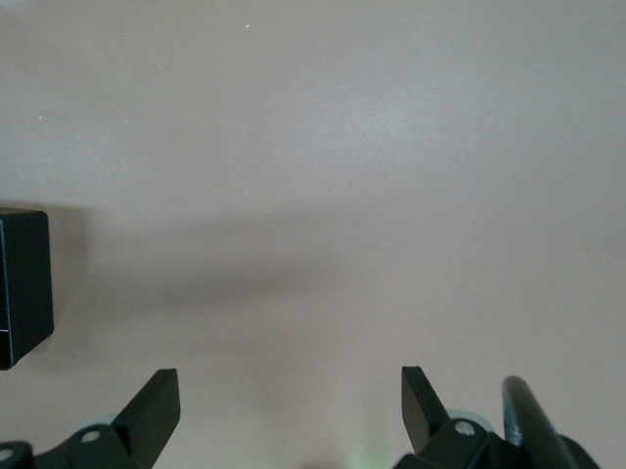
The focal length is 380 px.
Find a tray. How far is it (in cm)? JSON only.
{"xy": [21, 283], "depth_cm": 56.7}
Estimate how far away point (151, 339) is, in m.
0.662
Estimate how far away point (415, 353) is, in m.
0.650
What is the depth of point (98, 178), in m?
0.613
